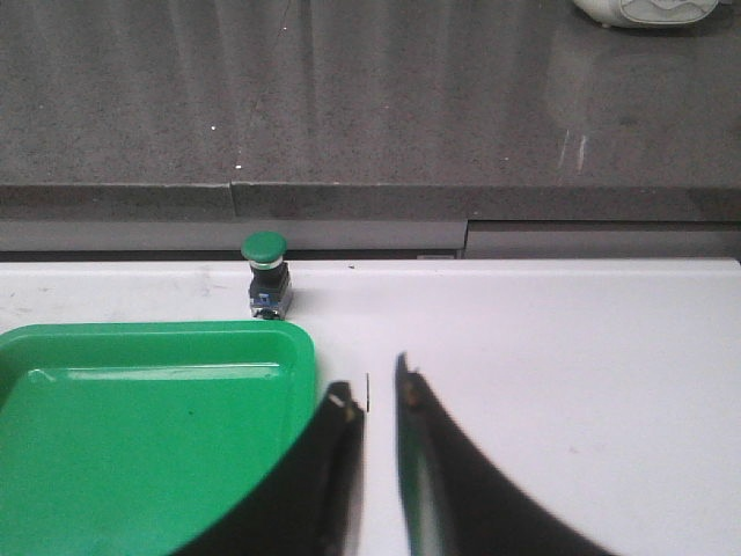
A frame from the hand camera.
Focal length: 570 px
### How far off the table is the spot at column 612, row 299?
~0.0 cm

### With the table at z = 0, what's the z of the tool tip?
~27.6 cm

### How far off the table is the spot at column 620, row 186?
~9.4 cm

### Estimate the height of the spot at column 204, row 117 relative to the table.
~9.4 cm

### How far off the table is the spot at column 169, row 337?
~3.0 cm

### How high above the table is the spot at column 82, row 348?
~2.1 cm

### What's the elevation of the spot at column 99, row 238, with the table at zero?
~2.5 cm

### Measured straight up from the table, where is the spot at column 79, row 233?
~3.3 cm

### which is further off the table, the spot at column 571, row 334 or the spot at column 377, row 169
The spot at column 377, row 169

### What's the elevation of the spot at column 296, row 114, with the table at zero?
~9.4 cm

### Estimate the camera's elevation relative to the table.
~37.6 cm

